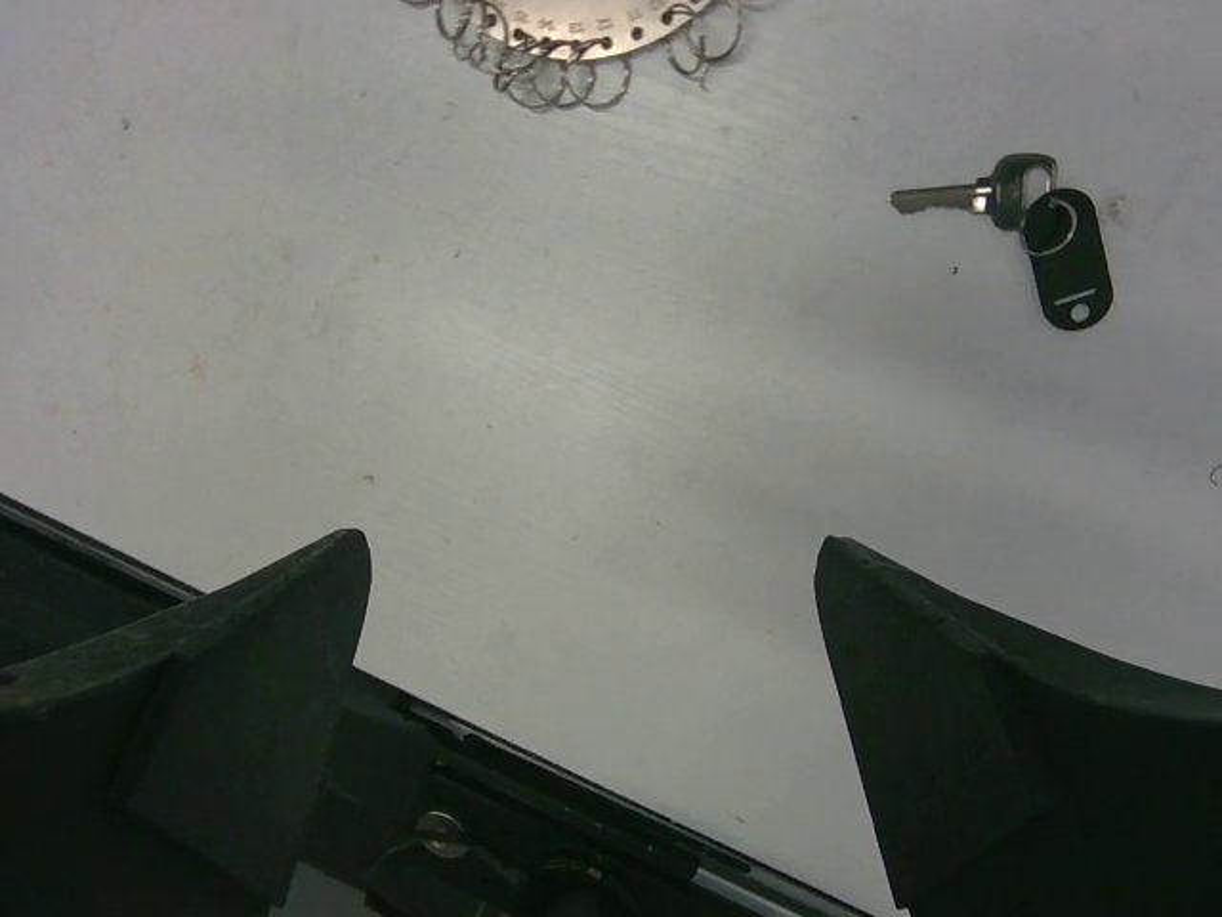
### Camera stays still; the black-tagged key @ <1062, 237> moves. Right or left to be horizontally centred?
left

### To be centred horizontally in the shot, must the small key @ <999, 195> move to the right or to the left?
left

